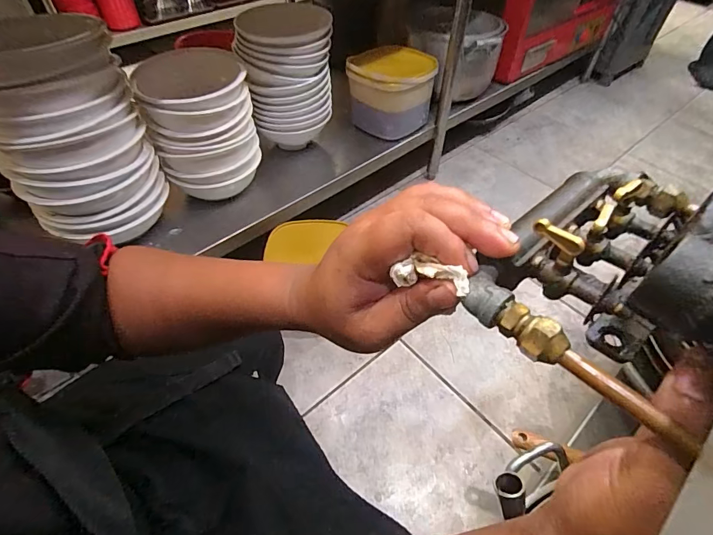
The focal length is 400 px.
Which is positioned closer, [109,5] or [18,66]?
[18,66]

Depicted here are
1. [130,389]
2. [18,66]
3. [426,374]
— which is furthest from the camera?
[426,374]

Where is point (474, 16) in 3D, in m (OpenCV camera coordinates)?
(0.367, -0.779, 1.236)

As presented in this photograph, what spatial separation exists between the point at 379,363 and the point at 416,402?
0.383 feet

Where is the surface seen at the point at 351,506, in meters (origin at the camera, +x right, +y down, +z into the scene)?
(-0.007, 0.329, 0.549)

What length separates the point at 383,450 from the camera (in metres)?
0.803

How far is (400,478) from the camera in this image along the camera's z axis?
0.773 meters

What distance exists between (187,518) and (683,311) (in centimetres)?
47.0

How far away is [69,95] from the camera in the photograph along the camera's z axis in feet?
2.050

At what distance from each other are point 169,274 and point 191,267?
0.73 inches

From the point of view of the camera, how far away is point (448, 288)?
20.4 cm

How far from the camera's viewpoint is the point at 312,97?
3.254 feet

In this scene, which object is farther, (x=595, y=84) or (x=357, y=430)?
(x=595, y=84)

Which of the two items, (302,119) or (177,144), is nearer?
(177,144)

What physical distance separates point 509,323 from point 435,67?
1049mm

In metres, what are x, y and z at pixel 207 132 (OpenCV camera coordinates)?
(-0.309, -0.279, 0.825)

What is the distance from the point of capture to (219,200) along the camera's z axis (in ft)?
3.252

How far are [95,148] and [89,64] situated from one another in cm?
12.9

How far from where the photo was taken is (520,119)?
1.719 m

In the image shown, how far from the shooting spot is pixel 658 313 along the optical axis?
16.6 cm

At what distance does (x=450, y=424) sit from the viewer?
2.765ft

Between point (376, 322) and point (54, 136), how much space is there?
2.245 feet

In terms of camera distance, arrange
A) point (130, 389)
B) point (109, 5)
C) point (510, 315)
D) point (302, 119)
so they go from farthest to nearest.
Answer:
point (109, 5) > point (302, 119) > point (130, 389) > point (510, 315)
